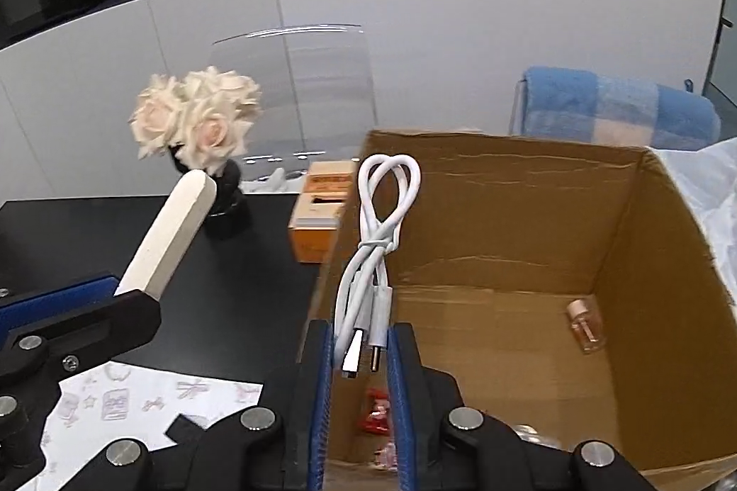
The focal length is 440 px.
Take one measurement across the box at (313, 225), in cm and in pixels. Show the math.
Physical size ~ 15.2 cm
Endpoints: (299, 262), (339, 160)
Apparent size = sqrt((339 - 299)**2 + (262 - 160)**2) = 110 px
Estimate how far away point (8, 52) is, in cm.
124.6
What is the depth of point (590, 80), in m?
0.663
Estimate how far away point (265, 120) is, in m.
1.382
